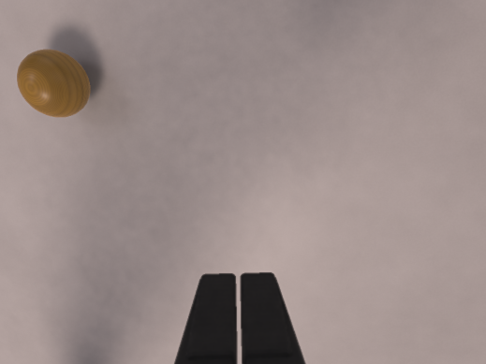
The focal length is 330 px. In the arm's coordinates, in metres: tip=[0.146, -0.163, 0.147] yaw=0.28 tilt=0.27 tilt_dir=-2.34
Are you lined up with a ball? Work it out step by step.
Ball: at (54, 83)
Going straight down, the gripper lands at: (288, 155)
Gap right in the picture: about -0.134 m
Gap up in the picture: about 0.046 m
Picture right, in the arm's axes = (cos(yaw), sin(yaw)) = (cos(0.28), sin(0.28)) = (0.961, 0.276)
Picture up, in the arm's axes = (-sin(yaw), cos(yaw)) = (-0.276, 0.961)
Move = gap right * picture right + gap up * picture up = -0.134 * (0.961, 0.276) + 0.046 * (-0.276, 0.961) = (-0.141, 0.007) m
Target = tip + move = (0.146, -0.163) + (-0.141, 0.007) = (0.005, -0.156) m
Distance to move = sqrt((-0.141)^2 + 0.007^2) = 0.141 m
Lined up (within 0.02 m)? 0.141 >= 0.02, so no
